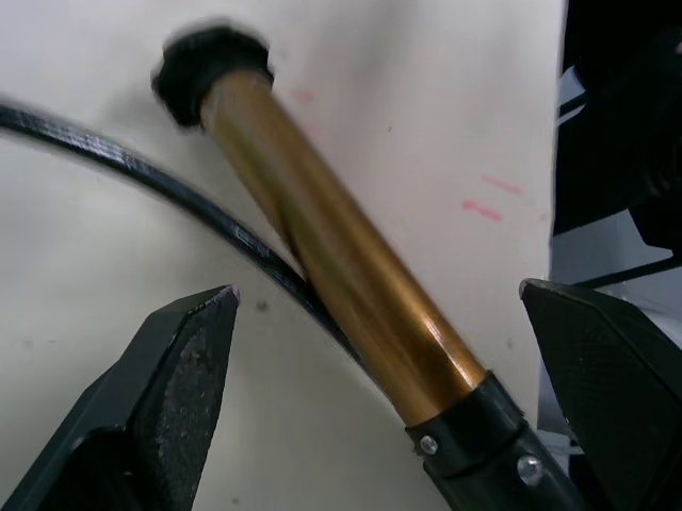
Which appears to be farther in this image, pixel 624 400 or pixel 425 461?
pixel 425 461

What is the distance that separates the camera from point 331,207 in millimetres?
134

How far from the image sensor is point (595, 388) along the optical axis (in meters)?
0.075

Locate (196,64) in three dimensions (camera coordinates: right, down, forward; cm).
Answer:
(-4.9, -6.5, 14.1)

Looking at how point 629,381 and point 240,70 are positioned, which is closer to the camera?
point 629,381

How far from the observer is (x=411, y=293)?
0.125 m

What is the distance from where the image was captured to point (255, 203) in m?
0.160

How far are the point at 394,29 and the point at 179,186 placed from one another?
17.4 centimetres

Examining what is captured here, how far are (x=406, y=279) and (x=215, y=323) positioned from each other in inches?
2.42

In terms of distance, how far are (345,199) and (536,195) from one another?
0.125 metres

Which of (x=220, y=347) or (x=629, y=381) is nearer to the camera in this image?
(x=629, y=381)

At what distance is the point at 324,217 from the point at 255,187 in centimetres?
2.8

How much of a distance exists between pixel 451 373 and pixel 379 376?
2.0 cm

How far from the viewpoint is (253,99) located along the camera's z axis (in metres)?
0.144

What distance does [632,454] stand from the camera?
0.066 m

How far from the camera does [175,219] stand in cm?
15.0

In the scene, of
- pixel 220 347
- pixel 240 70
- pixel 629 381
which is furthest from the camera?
pixel 240 70

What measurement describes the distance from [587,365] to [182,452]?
0.240 feet

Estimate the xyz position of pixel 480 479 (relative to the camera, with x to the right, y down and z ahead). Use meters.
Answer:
(0.034, 0.055, 0.103)

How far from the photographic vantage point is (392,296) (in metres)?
0.123

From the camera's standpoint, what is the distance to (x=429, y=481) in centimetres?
12.7

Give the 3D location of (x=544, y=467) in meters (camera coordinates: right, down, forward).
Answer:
(0.049, 0.051, 0.100)

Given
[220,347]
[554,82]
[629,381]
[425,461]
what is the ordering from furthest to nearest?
[554,82] → [425,461] → [220,347] → [629,381]
